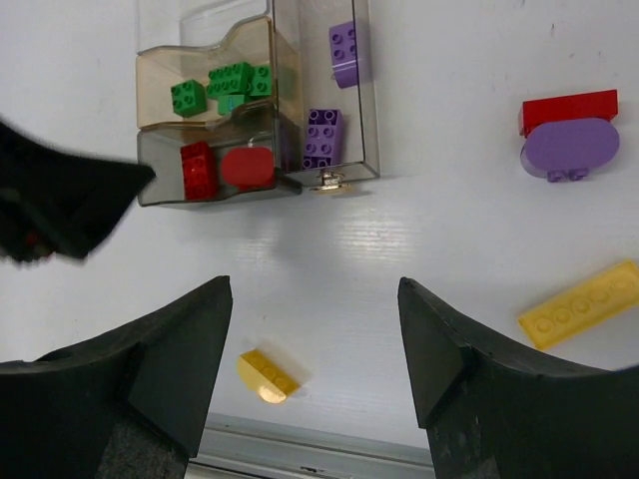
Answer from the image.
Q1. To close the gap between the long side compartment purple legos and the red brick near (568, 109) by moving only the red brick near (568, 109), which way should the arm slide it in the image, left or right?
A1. Left.

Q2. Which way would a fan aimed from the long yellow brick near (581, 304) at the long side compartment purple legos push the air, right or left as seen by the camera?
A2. Left.

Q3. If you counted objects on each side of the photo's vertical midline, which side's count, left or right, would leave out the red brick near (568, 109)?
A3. Left.

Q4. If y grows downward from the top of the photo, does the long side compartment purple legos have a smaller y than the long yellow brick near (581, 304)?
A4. Yes.

